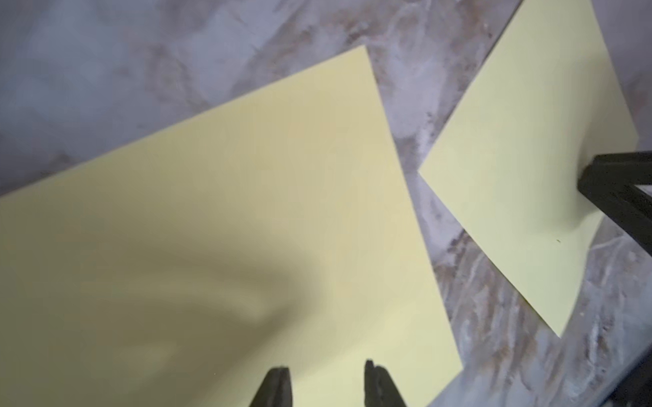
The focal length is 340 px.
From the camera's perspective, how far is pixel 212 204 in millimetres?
99

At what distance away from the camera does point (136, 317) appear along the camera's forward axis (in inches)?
3.69

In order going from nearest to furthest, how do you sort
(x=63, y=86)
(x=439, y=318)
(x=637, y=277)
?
(x=63, y=86) < (x=439, y=318) < (x=637, y=277)

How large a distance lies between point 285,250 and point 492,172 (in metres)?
0.108

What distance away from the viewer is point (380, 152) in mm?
126

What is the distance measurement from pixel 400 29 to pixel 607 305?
0.242 meters

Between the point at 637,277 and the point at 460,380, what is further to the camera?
the point at 637,277

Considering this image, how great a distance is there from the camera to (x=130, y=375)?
9.5 centimetres

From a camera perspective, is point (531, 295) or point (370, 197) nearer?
point (370, 197)

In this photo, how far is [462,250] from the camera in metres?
0.155

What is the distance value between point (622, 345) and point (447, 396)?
0.639ft

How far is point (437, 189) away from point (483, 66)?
0.056 metres

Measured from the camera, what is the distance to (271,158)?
10.6 centimetres

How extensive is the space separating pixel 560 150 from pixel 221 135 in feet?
0.601

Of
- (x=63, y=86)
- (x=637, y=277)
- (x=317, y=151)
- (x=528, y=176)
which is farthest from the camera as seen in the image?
(x=637, y=277)

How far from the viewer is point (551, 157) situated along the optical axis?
7.15 inches

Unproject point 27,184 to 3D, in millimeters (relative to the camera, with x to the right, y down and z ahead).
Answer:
(-69, -4, 79)

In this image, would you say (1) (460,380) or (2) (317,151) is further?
(1) (460,380)

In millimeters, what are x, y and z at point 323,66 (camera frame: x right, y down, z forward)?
(-1, -43, 110)

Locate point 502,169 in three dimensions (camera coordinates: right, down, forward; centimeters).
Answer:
(8.7, -1.6, 16.3)

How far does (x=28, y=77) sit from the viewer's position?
0.076 m

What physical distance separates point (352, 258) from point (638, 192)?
0.557ft

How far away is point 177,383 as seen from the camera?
0.102 metres
